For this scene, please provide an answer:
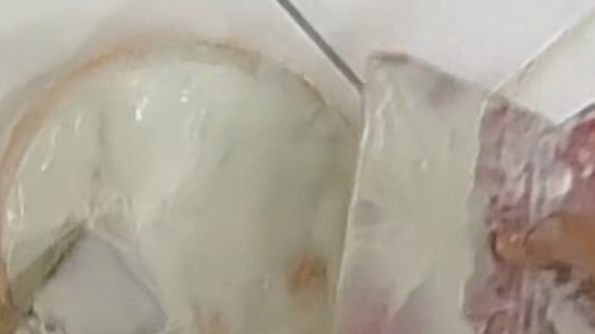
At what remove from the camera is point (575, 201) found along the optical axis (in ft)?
1.437

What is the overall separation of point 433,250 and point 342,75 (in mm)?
121

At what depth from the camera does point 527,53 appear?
0.533 metres

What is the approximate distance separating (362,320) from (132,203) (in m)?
0.143

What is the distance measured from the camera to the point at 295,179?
20.31 inches

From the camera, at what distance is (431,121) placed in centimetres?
46.1

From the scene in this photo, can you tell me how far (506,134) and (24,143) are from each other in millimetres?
235

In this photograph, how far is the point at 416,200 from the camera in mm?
457

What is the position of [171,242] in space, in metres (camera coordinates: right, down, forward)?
(-0.067, 0.040, 0.516)

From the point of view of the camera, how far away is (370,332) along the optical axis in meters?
0.448

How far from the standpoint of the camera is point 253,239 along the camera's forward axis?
51.6cm

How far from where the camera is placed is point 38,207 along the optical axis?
1.679ft

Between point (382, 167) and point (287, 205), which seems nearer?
point (382, 167)

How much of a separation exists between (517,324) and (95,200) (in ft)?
0.736

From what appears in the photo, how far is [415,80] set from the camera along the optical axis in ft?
1.538

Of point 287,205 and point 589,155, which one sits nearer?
point 589,155

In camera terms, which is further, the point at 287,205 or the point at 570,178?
the point at 287,205

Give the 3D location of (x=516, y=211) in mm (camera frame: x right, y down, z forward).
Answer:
(95, 19, 443)

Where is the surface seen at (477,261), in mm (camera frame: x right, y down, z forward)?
(79, 42, 443)

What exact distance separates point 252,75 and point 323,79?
0.130 ft

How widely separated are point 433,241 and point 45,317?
18.7 cm
